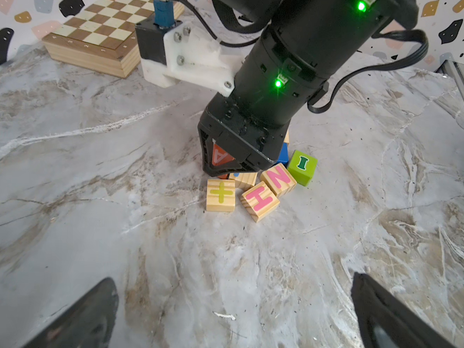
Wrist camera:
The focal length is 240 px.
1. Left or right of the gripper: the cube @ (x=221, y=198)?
Left, I think.
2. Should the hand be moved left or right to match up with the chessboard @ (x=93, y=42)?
Pretty sure it's left.
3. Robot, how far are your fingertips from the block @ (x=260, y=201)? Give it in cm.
The block @ (x=260, y=201) is 15.0 cm away.
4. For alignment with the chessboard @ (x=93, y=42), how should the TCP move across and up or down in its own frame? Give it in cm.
It's 20.5 cm to the left and 7.0 cm up.
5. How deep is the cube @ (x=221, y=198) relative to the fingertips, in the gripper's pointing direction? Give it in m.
Approximately 0.133 m.
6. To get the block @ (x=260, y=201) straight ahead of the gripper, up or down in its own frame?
In the tool frame, the vertical direction toward the block @ (x=260, y=201) is down.
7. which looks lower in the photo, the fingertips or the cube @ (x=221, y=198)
In the photo, the fingertips appear lower than the cube @ (x=221, y=198).
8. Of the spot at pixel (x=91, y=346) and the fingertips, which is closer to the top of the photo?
The fingertips are nearer the top of the photo than the spot at pixel (x=91, y=346).
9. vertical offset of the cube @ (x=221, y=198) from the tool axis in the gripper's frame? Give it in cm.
The up/down offset of the cube @ (x=221, y=198) from the tool axis, in the tool frame, is 5.7 cm down.
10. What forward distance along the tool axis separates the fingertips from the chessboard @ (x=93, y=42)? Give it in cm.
30.6 cm more.
